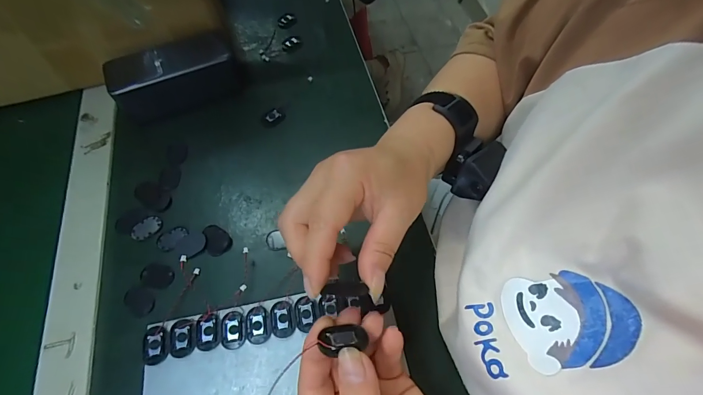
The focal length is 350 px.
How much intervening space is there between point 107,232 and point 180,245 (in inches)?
2.70

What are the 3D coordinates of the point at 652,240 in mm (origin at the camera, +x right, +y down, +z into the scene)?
(148, 21, 171)

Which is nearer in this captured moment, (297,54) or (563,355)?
(563,355)

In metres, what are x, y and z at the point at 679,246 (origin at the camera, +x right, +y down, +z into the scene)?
(0.152, 0.023, 0.161)

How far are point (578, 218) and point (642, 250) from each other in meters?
0.034

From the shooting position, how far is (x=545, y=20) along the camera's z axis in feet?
0.861

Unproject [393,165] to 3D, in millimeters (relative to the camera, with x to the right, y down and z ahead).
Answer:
(26, -20, 218)

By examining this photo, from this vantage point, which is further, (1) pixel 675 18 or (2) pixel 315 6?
(2) pixel 315 6

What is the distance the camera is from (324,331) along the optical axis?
0.641ft

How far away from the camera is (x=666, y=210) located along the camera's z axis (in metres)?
0.169

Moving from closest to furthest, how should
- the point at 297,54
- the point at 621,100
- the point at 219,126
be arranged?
the point at 621,100 → the point at 219,126 → the point at 297,54

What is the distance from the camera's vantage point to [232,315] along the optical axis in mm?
285

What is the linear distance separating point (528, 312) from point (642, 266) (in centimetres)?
6.4

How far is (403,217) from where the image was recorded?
220 mm

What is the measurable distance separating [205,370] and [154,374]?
0.123 ft

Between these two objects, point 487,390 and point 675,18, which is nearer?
point 675,18

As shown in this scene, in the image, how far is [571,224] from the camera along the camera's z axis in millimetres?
204

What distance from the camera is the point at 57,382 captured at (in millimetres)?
268

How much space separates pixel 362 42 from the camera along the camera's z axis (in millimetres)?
1117

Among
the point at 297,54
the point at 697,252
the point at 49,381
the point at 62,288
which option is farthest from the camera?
the point at 297,54

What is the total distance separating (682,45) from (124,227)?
16.19 inches

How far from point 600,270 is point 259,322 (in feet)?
0.782

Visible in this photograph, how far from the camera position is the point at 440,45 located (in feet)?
5.194
